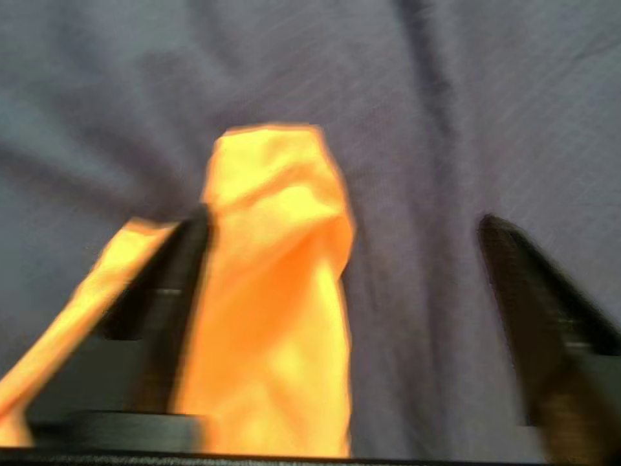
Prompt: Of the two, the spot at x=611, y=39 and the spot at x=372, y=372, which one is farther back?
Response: the spot at x=611, y=39

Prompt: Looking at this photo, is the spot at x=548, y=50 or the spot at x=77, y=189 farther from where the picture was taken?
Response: the spot at x=548, y=50

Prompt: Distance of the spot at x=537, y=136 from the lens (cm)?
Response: 20.8 cm

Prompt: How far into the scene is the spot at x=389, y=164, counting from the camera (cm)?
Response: 19.8 cm

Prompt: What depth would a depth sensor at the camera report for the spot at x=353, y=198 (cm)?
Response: 19.5 cm

